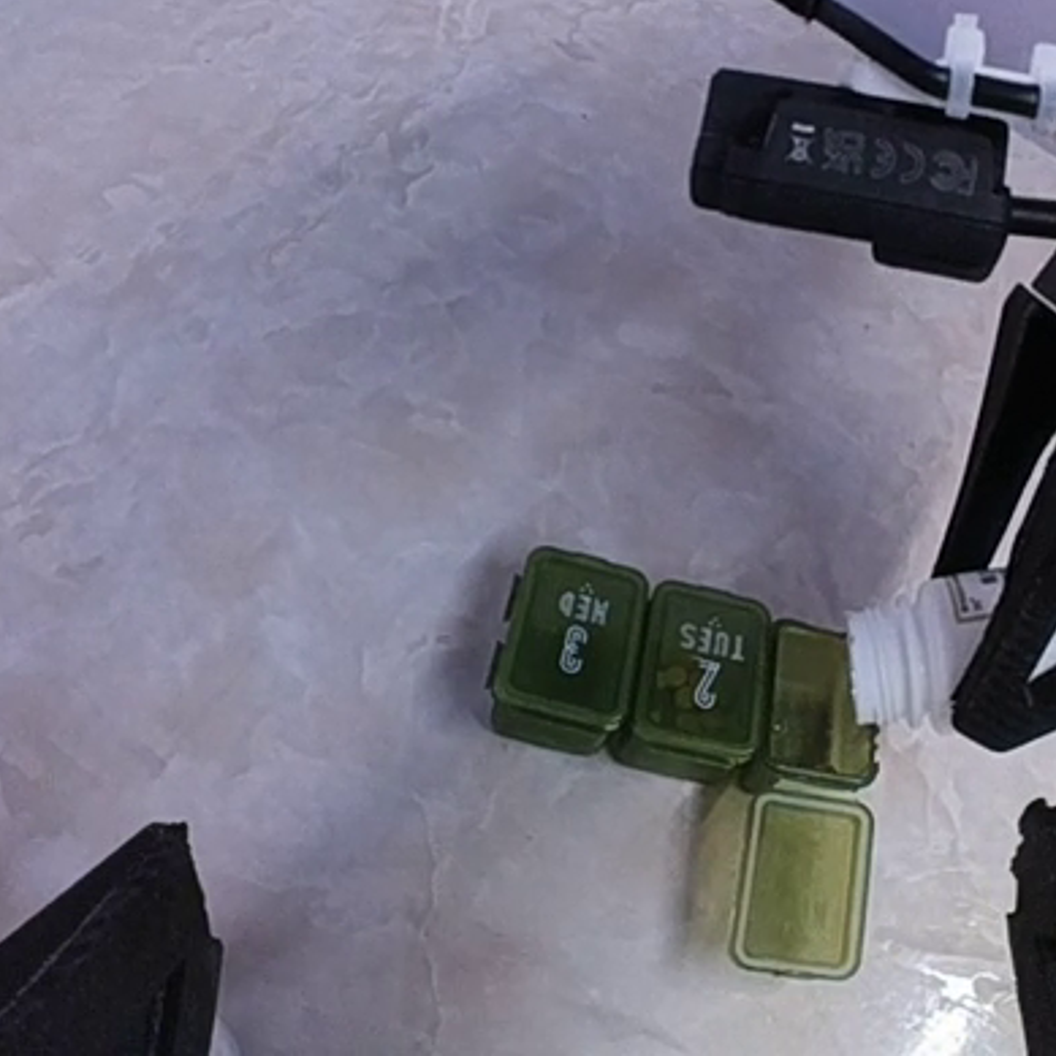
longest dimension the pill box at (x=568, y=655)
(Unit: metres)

0.043

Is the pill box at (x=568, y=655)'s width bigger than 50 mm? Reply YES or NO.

NO

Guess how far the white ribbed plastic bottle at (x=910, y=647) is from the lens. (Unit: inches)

7.1

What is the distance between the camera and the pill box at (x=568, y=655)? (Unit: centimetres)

19.9

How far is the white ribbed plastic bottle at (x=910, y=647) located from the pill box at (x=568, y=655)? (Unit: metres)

0.071

